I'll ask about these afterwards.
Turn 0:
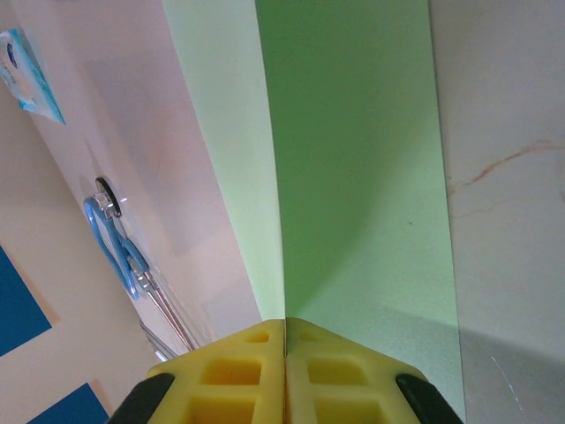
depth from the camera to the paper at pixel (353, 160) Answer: Around 3.5 inches.
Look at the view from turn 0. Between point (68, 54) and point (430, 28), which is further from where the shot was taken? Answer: I'd go with point (68, 54).
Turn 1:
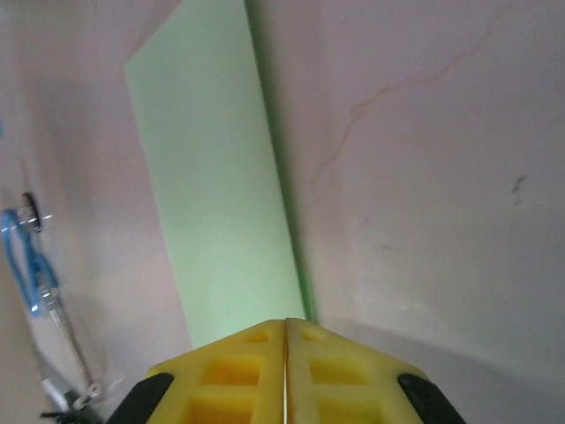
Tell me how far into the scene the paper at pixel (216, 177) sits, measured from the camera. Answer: About 5.7 inches.
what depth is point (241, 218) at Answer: 5.5 inches.
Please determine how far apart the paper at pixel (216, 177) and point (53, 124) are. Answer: ~7.9 inches
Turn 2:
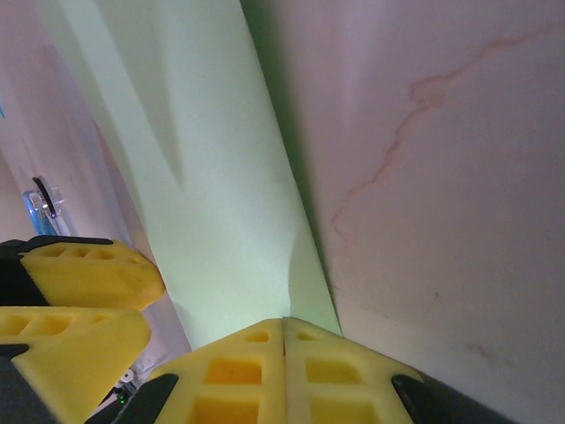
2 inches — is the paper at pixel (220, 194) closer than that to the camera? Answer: No.
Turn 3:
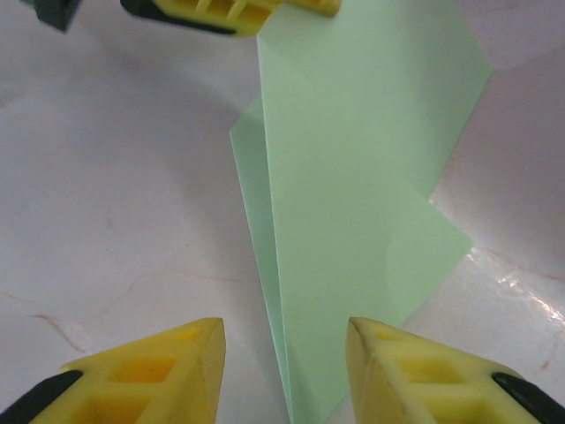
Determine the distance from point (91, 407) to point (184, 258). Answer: It's about 3.6 inches.
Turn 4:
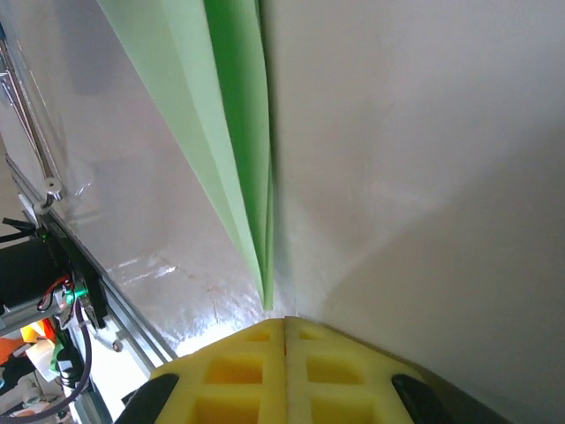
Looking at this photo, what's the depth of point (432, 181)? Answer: Around 2.2 inches.
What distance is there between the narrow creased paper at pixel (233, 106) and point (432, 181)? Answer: Close to 1.9 inches.
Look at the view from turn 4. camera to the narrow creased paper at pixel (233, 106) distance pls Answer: The narrow creased paper at pixel (233, 106) sits about 3.2 inches away.
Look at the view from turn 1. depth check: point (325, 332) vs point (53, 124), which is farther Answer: It would be point (53, 124).
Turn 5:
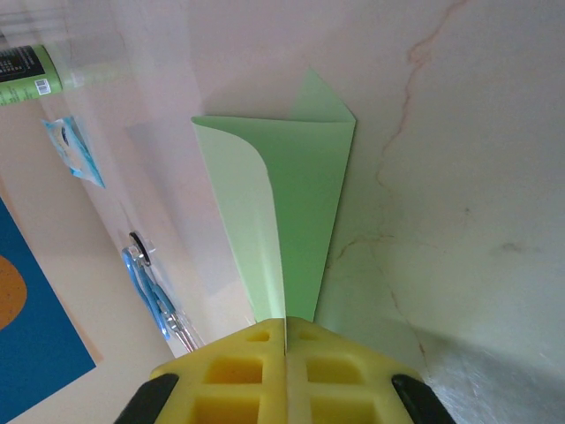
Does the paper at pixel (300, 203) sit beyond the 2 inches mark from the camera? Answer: Yes.
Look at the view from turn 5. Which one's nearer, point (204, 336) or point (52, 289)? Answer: Point (204, 336).
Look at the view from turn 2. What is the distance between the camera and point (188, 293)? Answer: Maybe 5.2 inches.
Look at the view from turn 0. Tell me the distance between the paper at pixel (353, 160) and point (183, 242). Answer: Looks like 7.1 inches.
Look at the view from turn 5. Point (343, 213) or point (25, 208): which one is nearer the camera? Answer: Point (343, 213), it seems.
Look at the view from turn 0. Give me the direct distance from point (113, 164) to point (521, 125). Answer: It comes to 11.7 inches.
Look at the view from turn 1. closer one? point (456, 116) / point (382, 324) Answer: Point (456, 116) is nearer the lens.
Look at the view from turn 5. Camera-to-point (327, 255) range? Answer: Its depth is about 4.4 inches.
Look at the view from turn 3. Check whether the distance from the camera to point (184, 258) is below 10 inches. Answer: Yes.
